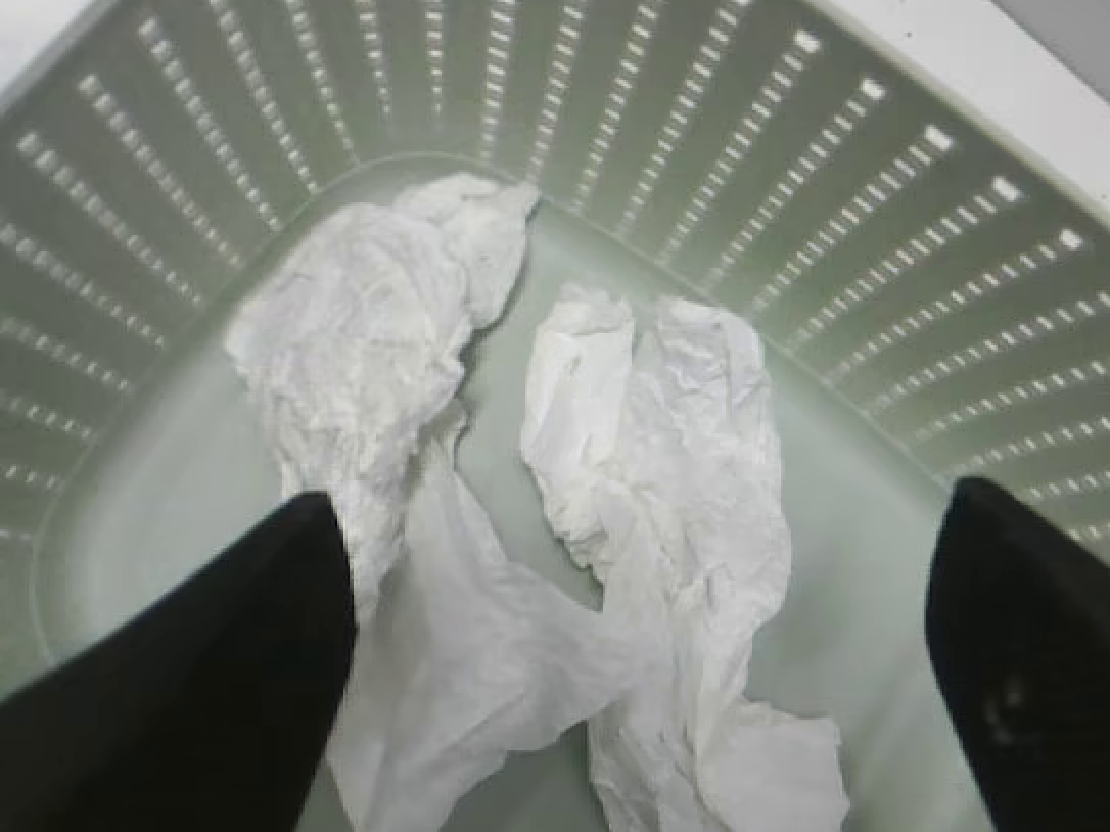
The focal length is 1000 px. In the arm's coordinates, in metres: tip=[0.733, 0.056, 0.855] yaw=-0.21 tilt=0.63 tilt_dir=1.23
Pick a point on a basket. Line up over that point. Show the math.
Basket: pixel (283, 66)
Where the gripper would land: (609, 567)
Error right in the picture ≈ -0.056 m
Error up in the picture ≈ 0.081 m
Picture right, in the arm's axes = (cos(yaw), sin(yaw)) = (cos(-0.21), sin(-0.21)) = (0.978, -0.208)
Picture up, in the arm's axes = (-sin(yaw), cos(yaw)) = (0.208, 0.978)
Move = error right × picture right + error up × picture up = -0.056 × (0.978, -0.208) + 0.081 × (0.208, 0.978) = (-0.038, 0.091) m
New position = tip + move = (0.733, 0.056) + (-0.038, 0.091) = (0.695, 0.147) m
Distance to move = √((-0.038)² + 0.091²) = 0.099 m
Lined up already (within 0.02 m)? 0.099 ≥ 0.02, so no
